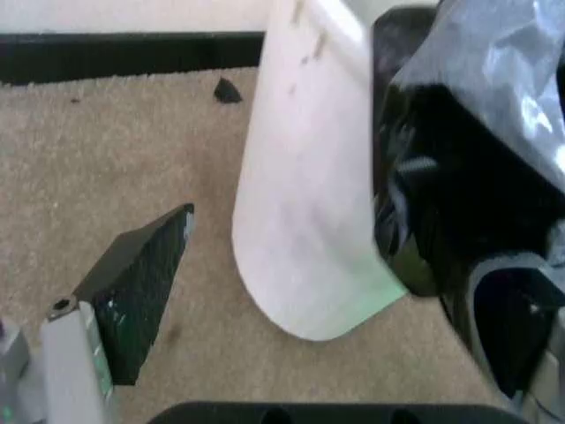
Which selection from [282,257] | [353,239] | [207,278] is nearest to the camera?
[353,239]

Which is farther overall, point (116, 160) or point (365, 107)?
point (116, 160)

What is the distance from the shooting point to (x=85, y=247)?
0.31 m

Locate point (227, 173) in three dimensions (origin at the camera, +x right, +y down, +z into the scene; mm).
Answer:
(-79, -45, 422)

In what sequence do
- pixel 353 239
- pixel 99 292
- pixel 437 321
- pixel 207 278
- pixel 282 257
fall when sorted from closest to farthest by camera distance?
pixel 99 292, pixel 353 239, pixel 282 257, pixel 207 278, pixel 437 321

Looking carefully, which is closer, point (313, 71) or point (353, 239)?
point (313, 71)

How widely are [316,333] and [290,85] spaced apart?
0.22 meters

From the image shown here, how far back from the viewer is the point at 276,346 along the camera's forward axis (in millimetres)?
331

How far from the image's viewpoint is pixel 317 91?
0.17 meters

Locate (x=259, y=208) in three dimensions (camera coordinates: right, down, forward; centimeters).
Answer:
(-1.9, -0.4, 26.7)

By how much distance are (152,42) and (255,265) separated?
0.30m

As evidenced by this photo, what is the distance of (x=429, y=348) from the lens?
15.86 inches

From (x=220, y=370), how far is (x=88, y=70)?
354mm

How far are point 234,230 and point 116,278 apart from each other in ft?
0.89

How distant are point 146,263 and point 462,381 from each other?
459 mm

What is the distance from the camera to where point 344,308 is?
28.5 cm

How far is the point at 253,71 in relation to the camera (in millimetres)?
541

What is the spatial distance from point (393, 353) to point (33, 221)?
0.44m

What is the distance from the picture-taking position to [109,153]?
36.7 cm

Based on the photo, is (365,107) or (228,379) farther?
(228,379)

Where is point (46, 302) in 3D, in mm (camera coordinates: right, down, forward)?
(-228, 64, 275)

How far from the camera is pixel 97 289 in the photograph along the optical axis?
0.261ft

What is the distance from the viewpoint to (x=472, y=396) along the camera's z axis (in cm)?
39.6
